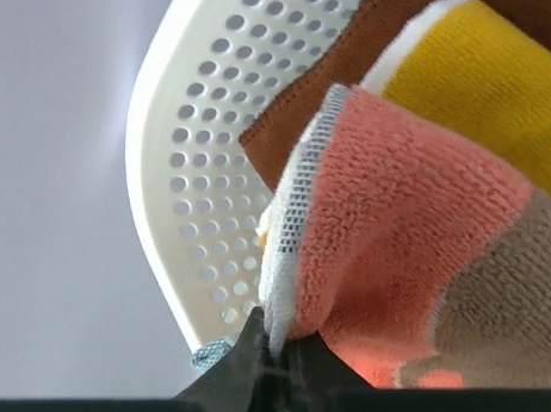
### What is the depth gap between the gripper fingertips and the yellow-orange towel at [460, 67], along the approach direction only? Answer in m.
0.041

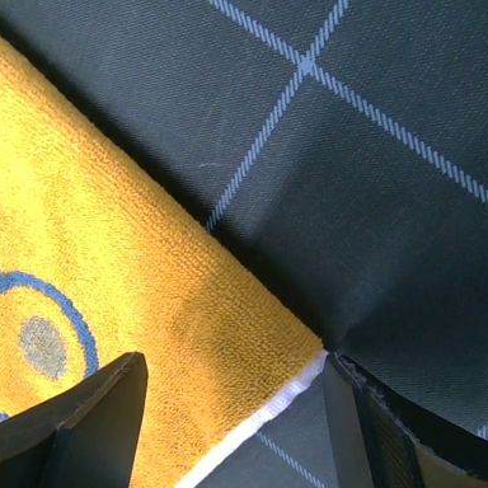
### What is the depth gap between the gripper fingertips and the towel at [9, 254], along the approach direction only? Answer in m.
0.052

